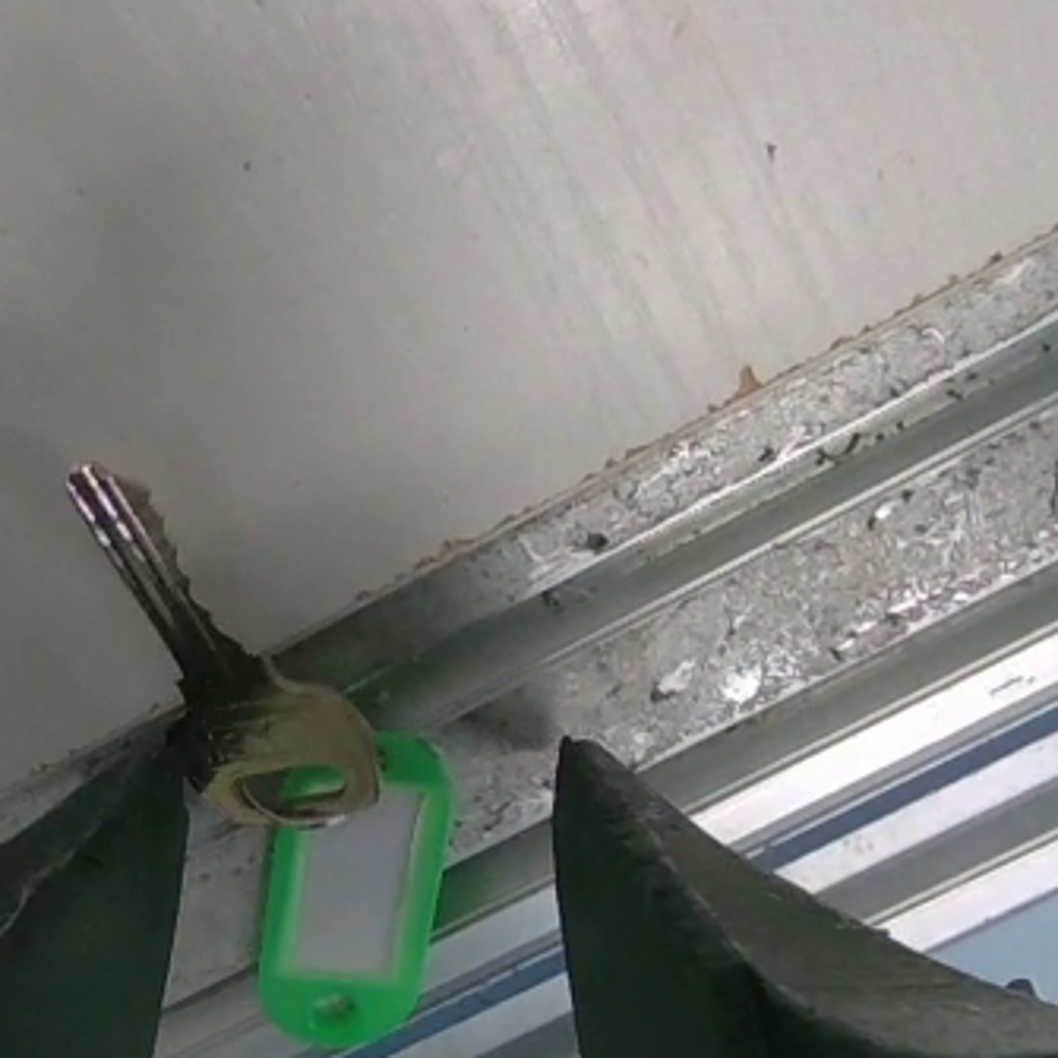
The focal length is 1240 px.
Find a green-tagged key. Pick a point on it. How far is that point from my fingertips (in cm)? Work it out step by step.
Where the fingertips would meet: pixel (374, 762), depth ≈ 14.9 cm
Green-tagged key: pixel (355, 885), depth ≈ 15.9 cm
Forward = object depth - fingertip depth = 15.9 - 14.9 = 1.0 cm
Right of the fingertips ≈ -0.2 cm
Down from the fingertips ≈ 1.7 cm
Straight-line distance = sqrt(forward^2 + right^2 + down^2) = sqrt(1.0^2 + (-0.2)^2 + 1.7^2) = 2.0 cm
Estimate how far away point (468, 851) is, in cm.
16.2
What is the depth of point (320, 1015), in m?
0.167
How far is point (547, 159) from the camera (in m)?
0.123
